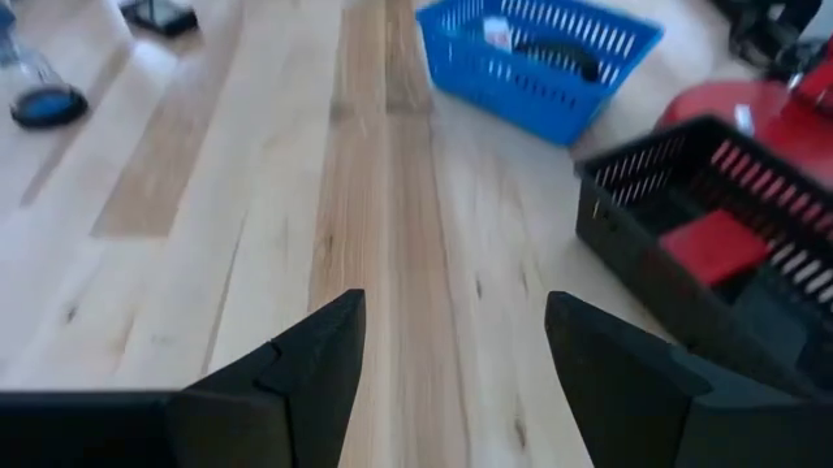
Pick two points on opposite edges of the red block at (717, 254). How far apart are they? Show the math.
Actual size ≈ 3.8 cm
Edge pixels: (701, 218), (728, 278)
Size in the image = √((728 − 701)² + (278 − 218)²) = 66 px
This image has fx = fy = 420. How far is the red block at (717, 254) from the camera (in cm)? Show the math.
Depth = focal length × actual size / size in the image = 420 × 3.8 / 66 = 24.2 cm
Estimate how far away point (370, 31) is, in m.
0.41
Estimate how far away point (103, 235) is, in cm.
24.9
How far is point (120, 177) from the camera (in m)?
0.28
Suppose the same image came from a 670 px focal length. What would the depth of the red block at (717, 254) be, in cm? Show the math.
Depth = focal length × actual size / size in the image = 670 × 3.8 / 66 = 38.6 cm
